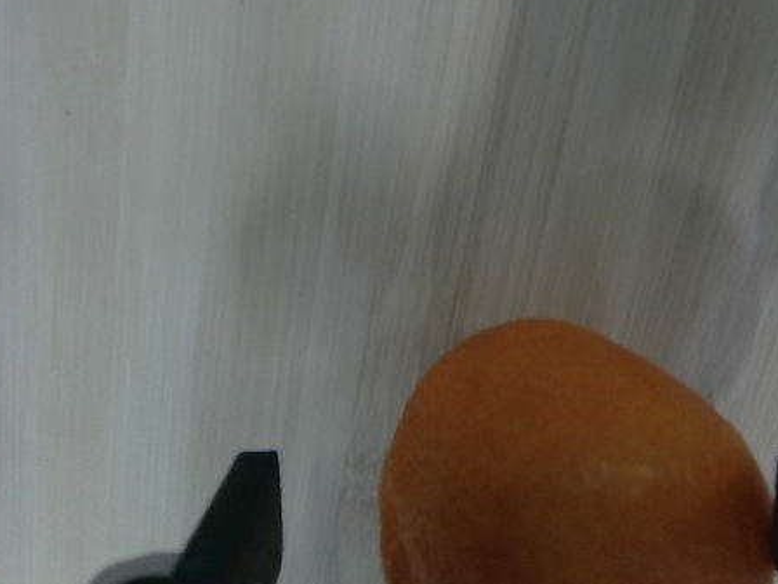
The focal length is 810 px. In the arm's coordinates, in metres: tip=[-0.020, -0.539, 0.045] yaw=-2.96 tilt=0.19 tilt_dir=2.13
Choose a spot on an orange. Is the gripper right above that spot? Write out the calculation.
Orange: at (558, 466)
Spot straight below the gripper: (518, 471)
Offset right in the picture ≈ 0.004 m
Offset up in the picture ≈ 0.013 m
Picture right, in the arm's axes = (cos(yaw), sin(yaw)) = (cos(-2.96), sin(-2.96)) = (-0.984, -0.181)
Picture up, in the arm's axes = (-sin(yaw), cos(yaw)) = (0.181, -0.984)
Move = offset right × picture right + offset up × picture up = 0.004 × (-0.984, -0.181) + 0.013 × (0.181, -0.984) = (-0.002, -0.014) m
Goal = tip + move = (-0.020, -0.539) + (-0.002, -0.014) = (-0.022, -0.553) m
Length of the move = √((-0.002)² + (-0.014)²) = 0.014 m
Lined up (within 0.02 m)? 0.014 < 0.02, so yes
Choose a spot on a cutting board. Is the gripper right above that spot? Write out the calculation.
Cutting board: at (344, 75)
Spot straight below the gripper: (518, 471)
Offset right in the picture ≈ -0.032 m
Offset up in the picture ≈ 0.074 m
Picture right, in the arm's axes = (cos(yaw), sin(yaw)) = (cos(-2.96), sin(-2.96)) = (-0.984, -0.181)
Picture up, in the arm's axes = (-sin(yaw), cos(yaw)) = (0.181, -0.984)
Move = offset right × picture right + offset up × picture up = -0.032 × (-0.984, -0.181) + 0.074 × (0.181, -0.984) = (0.045, -0.067) m
Goal = tip + move = (-0.020, -0.539) + (0.045, -0.067) = (0.025, -0.606) m
Length of the move = √(0.045² + (-0.067)²) = 0.081 m
Lined up (within 0.02 m)? 0.081 ≥ 0.02, so no
